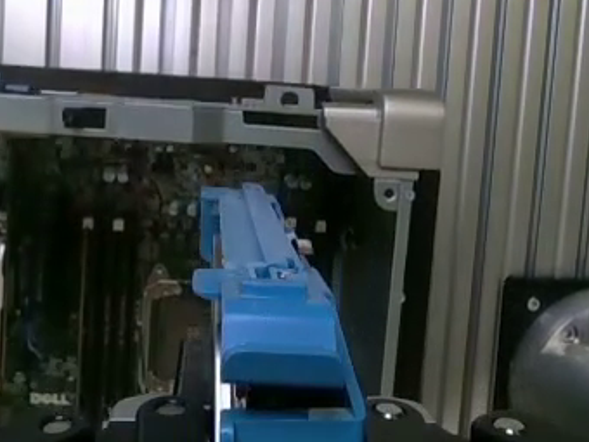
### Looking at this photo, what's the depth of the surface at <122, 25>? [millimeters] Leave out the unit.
458

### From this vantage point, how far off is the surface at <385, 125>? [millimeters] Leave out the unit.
331

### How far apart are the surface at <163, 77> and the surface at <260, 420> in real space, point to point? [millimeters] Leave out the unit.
355

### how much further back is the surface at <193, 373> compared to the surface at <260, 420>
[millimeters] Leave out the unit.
23

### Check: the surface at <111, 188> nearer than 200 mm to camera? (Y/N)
N

